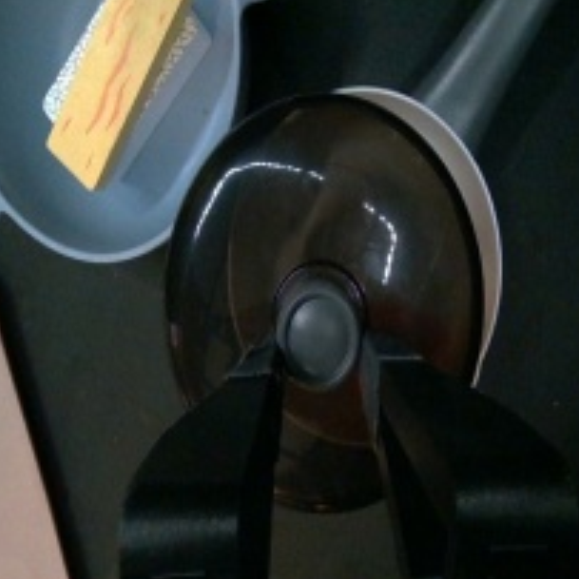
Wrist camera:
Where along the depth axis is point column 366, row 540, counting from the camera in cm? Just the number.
24.1
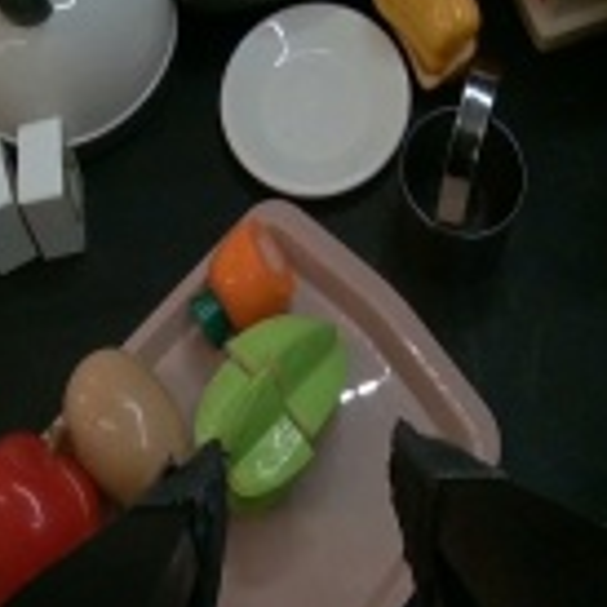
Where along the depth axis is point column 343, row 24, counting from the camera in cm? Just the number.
41.8
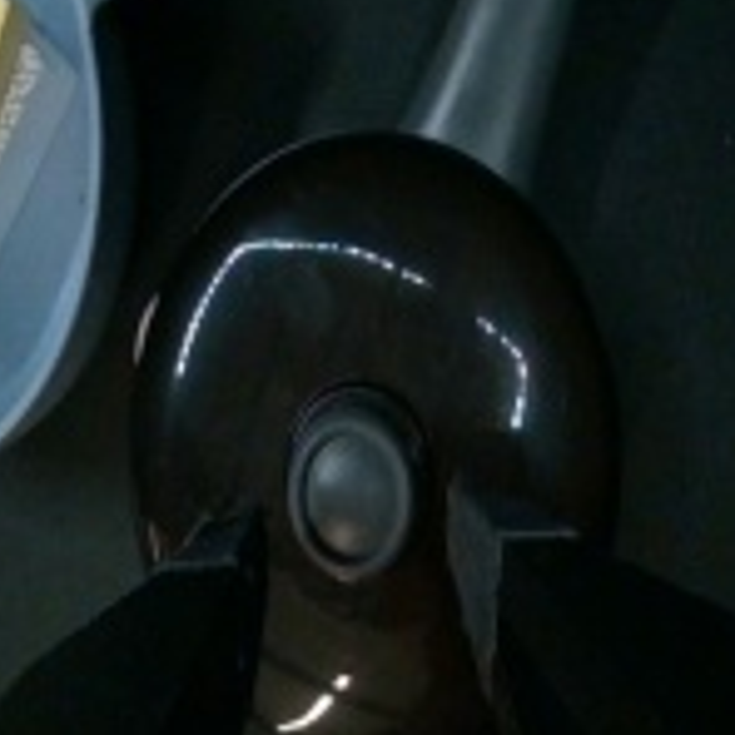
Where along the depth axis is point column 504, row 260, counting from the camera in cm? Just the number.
15.0
